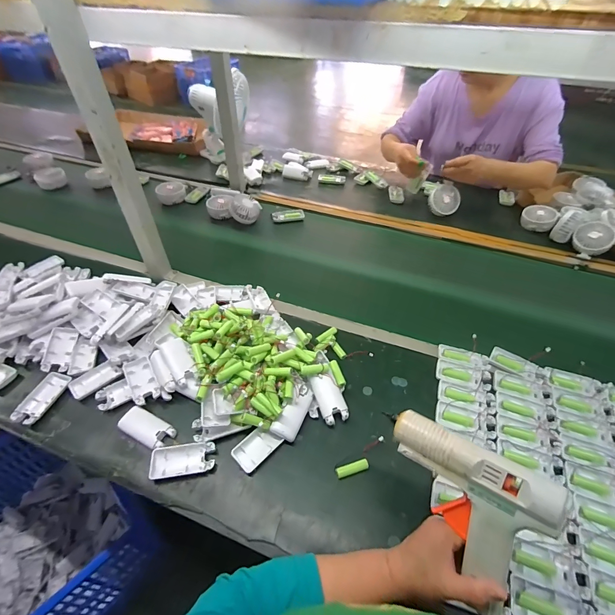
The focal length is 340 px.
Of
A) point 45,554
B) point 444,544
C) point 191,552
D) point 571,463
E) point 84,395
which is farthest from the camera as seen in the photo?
point 191,552

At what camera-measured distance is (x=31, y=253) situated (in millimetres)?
1090

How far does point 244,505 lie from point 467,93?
4.347ft

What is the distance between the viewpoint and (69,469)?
1143 mm

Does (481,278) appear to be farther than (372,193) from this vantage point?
No

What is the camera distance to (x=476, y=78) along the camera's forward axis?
1.088 meters

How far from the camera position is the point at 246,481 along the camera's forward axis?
1.713ft

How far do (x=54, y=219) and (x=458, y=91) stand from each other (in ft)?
4.919

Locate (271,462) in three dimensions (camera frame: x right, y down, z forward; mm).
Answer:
(-58, 249, 544)

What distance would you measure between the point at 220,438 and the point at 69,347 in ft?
1.269

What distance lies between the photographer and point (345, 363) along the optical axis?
67.1 centimetres

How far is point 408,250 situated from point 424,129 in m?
0.464

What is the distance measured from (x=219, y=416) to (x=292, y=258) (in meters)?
0.699

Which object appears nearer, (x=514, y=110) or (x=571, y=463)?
(x=571, y=463)

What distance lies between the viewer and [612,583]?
1.431ft

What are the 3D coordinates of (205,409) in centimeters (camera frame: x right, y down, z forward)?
(-17.3, 17.2, 57.4)

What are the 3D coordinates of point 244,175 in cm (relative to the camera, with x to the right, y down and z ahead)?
(-21.7, -45.5, 117.1)

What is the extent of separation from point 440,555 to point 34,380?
0.735 meters

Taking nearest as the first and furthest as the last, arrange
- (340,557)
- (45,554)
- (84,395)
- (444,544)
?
(444,544) < (340,557) < (84,395) < (45,554)

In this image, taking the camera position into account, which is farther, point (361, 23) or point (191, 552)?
point (191, 552)

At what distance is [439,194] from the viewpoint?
1030mm

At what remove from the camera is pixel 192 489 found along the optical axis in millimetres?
515

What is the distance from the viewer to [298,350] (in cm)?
64.0
